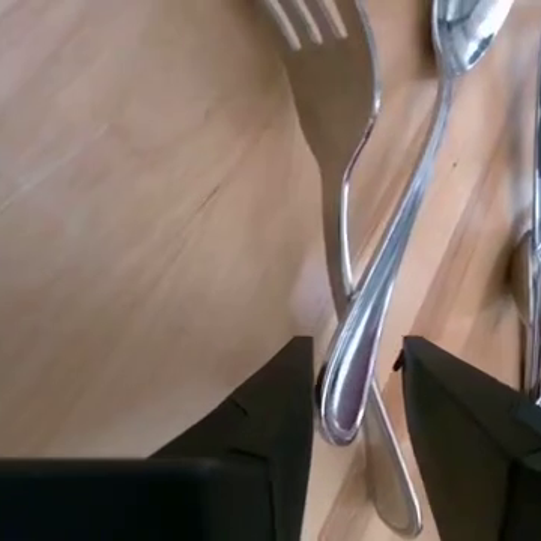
Would pulling the spoon at <453, 24> toward the fork at <326, 32> mean dragging it to the right in the image? Answer: no
Does nudging the fork at <326, 32> toward the left edge of the picture mean closing in on the spoon at <453, 24> sideways? Answer: no
